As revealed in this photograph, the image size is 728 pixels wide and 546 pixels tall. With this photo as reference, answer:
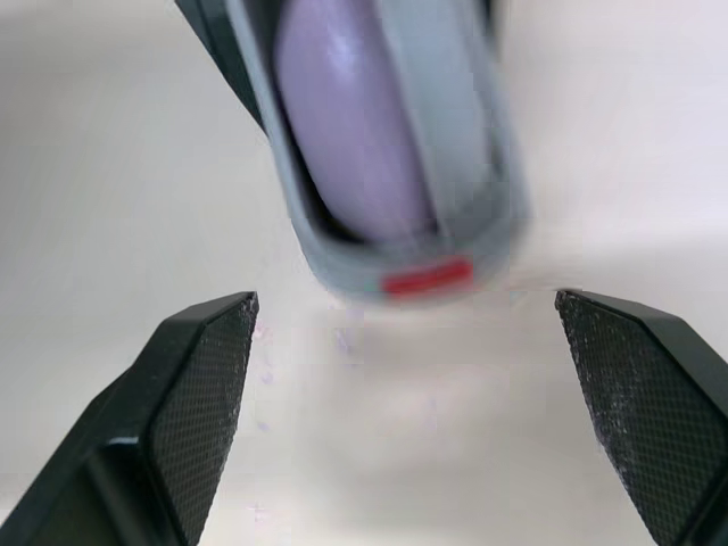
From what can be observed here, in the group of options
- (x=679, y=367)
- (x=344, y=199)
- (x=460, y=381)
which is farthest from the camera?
(x=460, y=381)

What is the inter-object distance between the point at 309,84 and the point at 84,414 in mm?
64

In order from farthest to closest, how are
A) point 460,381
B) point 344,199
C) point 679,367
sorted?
point 460,381
point 344,199
point 679,367

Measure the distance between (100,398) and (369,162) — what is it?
0.187 feet

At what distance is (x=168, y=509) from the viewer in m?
0.061

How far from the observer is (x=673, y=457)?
0.210 feet

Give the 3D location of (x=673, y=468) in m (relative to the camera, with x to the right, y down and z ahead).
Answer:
(0.045, 0.028, 0.064)

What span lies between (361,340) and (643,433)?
0.083m

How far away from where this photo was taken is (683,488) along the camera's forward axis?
0.063m

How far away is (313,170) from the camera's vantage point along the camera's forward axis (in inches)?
3.54

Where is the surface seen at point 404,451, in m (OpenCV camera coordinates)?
(0.011, 0.051, 0.128)

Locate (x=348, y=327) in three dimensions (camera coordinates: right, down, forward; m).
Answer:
(-0.006, 0.017, 0.141)

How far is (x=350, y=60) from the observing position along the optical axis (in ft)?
0.250

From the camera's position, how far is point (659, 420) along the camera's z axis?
67 mm

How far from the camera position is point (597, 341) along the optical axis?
0.086m

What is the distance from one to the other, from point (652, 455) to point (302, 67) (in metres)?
0.088

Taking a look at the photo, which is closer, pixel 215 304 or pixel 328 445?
pixel 215 304

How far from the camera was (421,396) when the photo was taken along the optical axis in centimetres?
13.1

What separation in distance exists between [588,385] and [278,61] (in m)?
0.090

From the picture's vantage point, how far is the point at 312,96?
0.082m

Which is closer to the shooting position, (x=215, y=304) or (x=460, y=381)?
(x=215, y=304)

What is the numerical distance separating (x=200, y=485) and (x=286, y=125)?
0.068 metres
